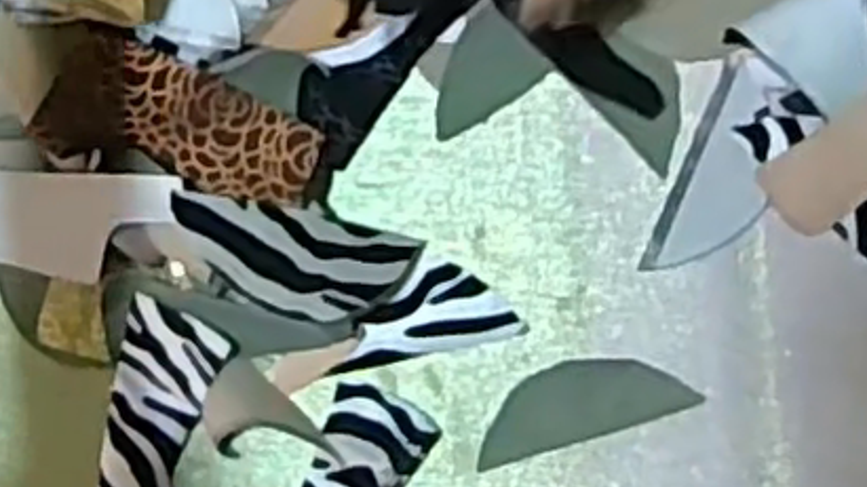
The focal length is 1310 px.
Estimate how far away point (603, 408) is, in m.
0.620
